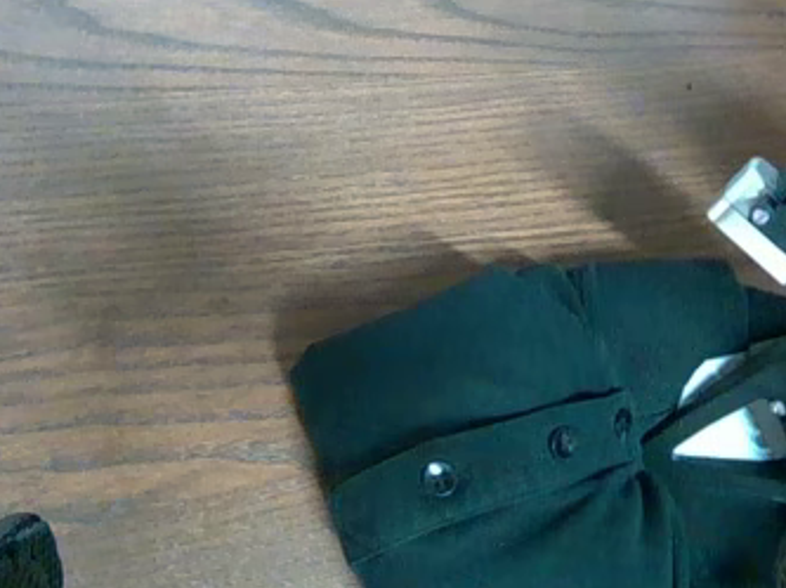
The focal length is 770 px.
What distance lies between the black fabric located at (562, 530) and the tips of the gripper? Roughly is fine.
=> I'd put it at 192 millimetres.
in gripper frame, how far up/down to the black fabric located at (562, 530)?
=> It's 127 millimetres down.
